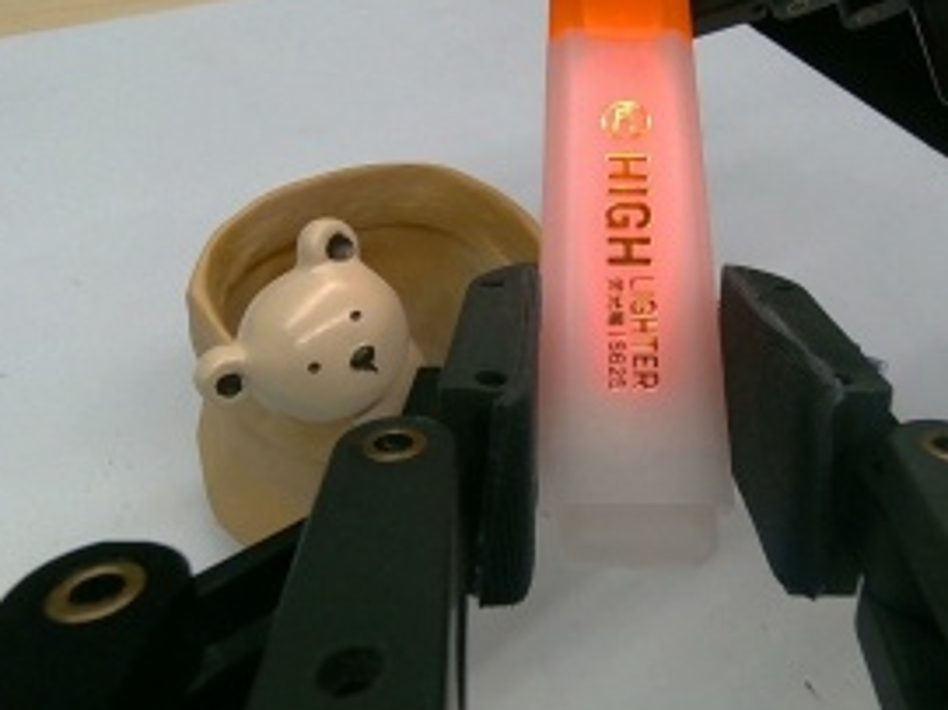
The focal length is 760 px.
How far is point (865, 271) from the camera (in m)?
0.32
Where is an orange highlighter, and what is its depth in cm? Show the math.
Position in the image: (631, 449)
Edge pixels: (545, 250), (709, 237)
Apparent span = √((709 − 545)² + (250 − 237)²) = 165 px
Actual span ≈ 2.2 cm
Distance = focal length × actual span / apparent span = 760 × 2.2 / 165 = 10.1 cm
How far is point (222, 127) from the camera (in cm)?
29.9
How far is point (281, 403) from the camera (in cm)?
12.2
